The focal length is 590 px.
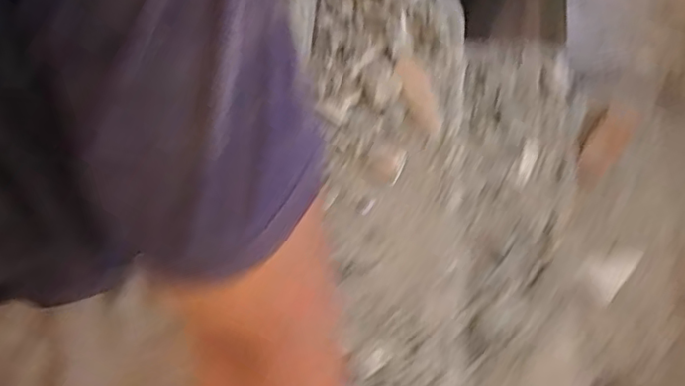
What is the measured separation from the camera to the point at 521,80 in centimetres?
125.3

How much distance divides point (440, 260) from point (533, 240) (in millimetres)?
338

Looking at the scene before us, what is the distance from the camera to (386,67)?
0.998 metres

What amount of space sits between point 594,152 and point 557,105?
0.332 meters

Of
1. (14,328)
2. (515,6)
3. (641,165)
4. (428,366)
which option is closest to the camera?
(14,328)

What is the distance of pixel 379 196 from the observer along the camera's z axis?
0.954 m

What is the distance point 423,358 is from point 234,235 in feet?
2.525

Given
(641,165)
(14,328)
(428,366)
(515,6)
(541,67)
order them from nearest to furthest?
1. (14,328)
2. (428,366)
3. (541,67)
4. (641,165)
5. (515,6)

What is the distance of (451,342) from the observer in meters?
0.918

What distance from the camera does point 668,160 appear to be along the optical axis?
165.4cm

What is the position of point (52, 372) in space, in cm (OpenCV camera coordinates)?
(-23.3, 14.5, 47.2)

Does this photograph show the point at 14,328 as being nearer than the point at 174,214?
No

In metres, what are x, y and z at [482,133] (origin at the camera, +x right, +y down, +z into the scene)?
(0.283, -0.121, 1.187)

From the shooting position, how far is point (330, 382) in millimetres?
924

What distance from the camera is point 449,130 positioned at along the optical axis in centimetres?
97.8

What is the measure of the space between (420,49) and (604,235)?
80.8cm

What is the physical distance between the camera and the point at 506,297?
1078 mm

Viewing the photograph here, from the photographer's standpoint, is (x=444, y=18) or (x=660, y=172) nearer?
(x=444, y=18)

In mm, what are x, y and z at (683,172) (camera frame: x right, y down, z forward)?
(956, -57, 1645)

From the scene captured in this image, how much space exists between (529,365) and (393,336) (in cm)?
31.8

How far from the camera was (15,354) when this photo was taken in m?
0.469

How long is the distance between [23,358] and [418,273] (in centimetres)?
60.0

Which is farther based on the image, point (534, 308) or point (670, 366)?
point (670, 366)
